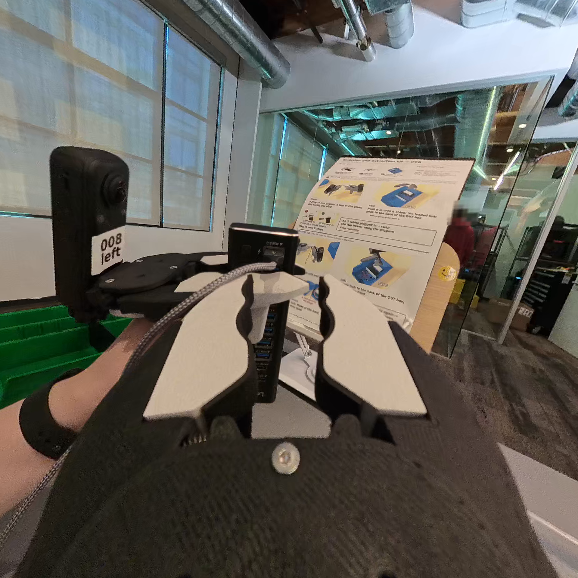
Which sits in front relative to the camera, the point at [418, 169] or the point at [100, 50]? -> the point at [418, 169]
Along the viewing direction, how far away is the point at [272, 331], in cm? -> 19.9 cm
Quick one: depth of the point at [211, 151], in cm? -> 326.2 cm
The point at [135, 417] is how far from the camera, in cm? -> 6.1 cm
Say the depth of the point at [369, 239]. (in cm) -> 44.7 cm
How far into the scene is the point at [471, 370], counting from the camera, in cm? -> 229.2 cm
